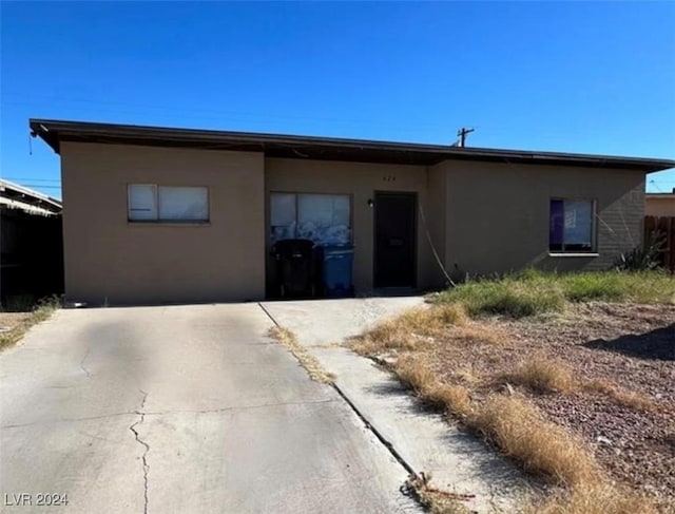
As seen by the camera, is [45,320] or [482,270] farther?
[482,270]

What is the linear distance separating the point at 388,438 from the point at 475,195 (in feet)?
31.0

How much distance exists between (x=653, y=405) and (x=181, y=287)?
8398 mm

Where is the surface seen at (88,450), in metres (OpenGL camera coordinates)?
(-1.66, -1.29, -3.34)

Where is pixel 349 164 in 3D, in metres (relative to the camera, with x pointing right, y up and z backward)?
(0.29, 2.20, -11.86)

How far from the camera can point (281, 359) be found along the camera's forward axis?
5.71m

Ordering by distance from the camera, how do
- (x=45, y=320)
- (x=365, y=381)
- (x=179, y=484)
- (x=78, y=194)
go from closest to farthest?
(x=179, y=484)
(x=365, y=381)
(x=45, y=320)
(x=78, y=194)

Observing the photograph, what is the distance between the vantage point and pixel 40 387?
4.64m

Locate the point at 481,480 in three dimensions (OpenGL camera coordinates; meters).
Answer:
(0.84, -1.30, -2.92)

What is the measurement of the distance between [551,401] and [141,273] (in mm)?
8150

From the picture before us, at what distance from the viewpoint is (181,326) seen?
7.54 meters

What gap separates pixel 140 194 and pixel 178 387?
6.37 meters

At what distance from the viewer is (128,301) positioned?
32.3 feet

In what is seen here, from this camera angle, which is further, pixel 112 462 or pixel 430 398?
pixel 430 398

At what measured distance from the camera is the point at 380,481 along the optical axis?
2.97m

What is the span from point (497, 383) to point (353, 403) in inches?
53.8

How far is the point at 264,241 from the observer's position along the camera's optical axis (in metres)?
10.7

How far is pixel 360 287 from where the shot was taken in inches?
475

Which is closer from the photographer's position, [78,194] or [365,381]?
[365,381]

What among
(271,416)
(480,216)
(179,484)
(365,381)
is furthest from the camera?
(480,216)

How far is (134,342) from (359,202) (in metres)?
6.75

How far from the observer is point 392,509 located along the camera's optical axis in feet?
8.79

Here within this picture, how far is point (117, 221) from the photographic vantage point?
32.0ft
